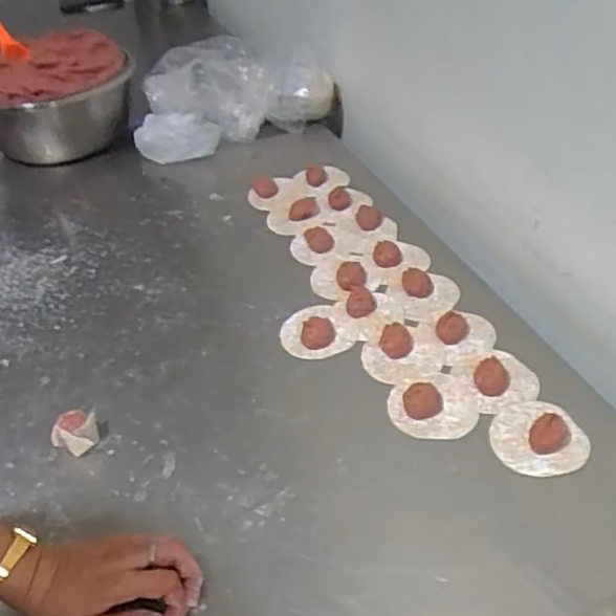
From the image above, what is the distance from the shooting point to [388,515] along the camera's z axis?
55.9cm

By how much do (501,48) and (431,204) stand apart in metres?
0.41

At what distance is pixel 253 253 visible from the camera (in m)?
0.89

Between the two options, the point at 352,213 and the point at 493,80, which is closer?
the point at 352,213

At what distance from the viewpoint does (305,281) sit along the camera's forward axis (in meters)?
0.82

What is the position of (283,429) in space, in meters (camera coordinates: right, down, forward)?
(-0.024, 0.118, 0.643)

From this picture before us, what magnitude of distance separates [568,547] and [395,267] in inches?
15.40

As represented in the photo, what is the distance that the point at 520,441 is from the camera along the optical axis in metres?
0.60

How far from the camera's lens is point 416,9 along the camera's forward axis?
1154mm

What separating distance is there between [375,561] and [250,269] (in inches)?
16.94

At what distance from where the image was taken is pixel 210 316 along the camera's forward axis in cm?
77.6

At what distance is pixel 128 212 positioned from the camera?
1014 millimetres

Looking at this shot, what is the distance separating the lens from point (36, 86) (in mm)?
1034

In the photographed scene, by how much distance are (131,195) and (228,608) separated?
2.277ft

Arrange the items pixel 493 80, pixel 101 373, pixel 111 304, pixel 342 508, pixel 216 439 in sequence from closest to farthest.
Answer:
pixel 342 508 → pixel 216 439 → pixel 101 373 → pixel 111 304 → pixel 493 80

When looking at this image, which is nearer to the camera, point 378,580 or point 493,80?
point 378,580

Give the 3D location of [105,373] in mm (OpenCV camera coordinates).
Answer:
(-223, 72, 722)

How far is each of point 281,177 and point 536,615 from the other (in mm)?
700

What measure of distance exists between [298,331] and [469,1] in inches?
27.00

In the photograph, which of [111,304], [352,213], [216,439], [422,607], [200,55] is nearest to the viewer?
[422,607]

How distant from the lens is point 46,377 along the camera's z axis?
713 millimetres

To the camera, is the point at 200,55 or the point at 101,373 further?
the point at 200,55

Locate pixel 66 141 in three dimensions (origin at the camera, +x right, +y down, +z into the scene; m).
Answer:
(-0.401, -0.276, 1.091)
